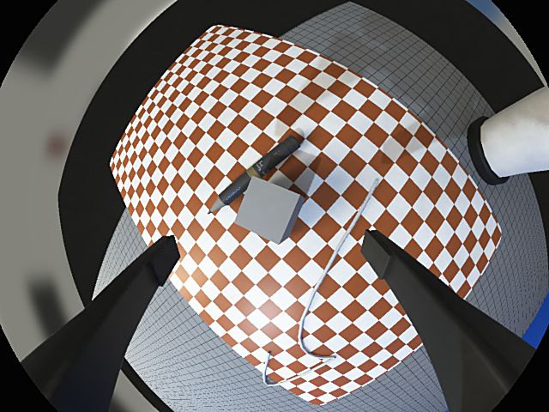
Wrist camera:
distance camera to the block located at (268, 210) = 14.7 cm
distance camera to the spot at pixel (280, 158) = 17.7 cm
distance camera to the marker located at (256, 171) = 18.0 cm
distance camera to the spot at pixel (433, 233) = 14.5 cm
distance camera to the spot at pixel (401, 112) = 15.7 cm
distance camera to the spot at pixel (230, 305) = 20.0 cm
